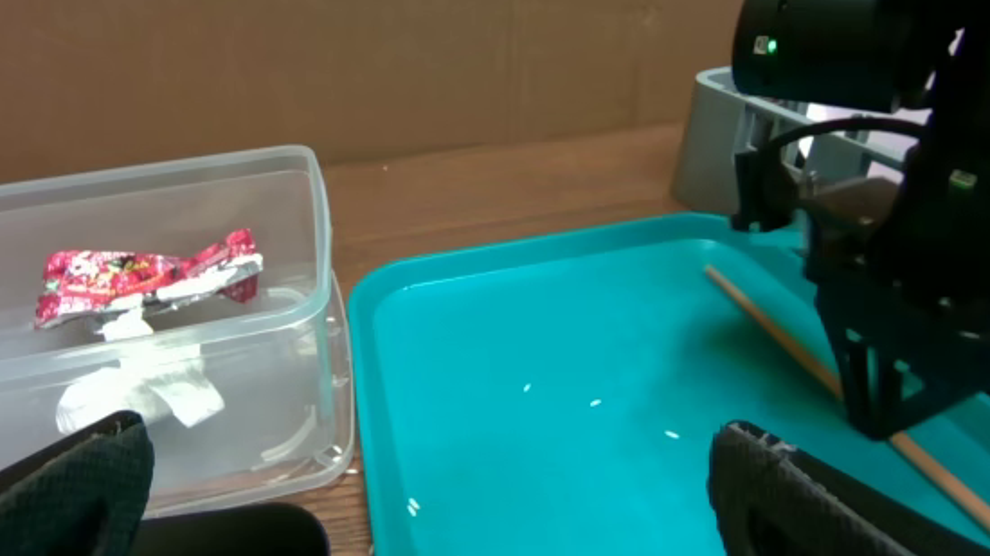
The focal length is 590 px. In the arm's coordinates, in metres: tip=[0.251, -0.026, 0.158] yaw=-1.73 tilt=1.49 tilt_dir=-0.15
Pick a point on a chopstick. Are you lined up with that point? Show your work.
Chopstick: at (926, 463)
Going straight down, the gripper lands: below the picture
Gap right in the picture ≈ 0.220 m
Gap up in the picture ≈ 0.114 m
Picture right, in the arm's axes = (cos(yaw), sin(yaw)) = (cos(-1.73), sin(-1.73)) = (-0.159, -0.987)
Picture up, in the arm's axes = (-sin(yaw), cos(yaw)) = (0.987, -0.159)
Move = gap right × picture right + gap up × picture up = 0.220 × (-0.159, -0.987) + 0.114 × (0.987, -0.159) = (0.078, -0.235) m
Goal = tip + move = (0.251, -0.026) + (0.078, -0.235) = (0.329, -0.261) m
Distance to move = √(0.078² + (-0.235)²) = 0.248 m
Lined up (within 0.02 m)? 0.248 ≥ 0.02, so no
